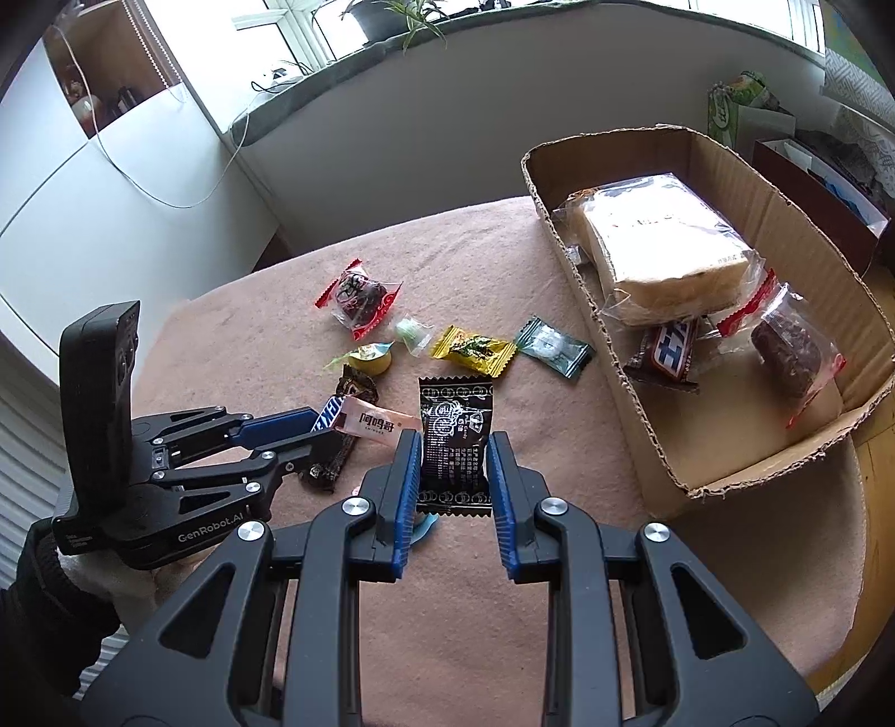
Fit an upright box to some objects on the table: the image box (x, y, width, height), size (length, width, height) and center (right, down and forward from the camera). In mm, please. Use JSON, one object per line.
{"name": "yellow wrapped candy", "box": [324, 342, 69, 34], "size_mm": [42, 12, 26], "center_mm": [-53, 4, 221]}

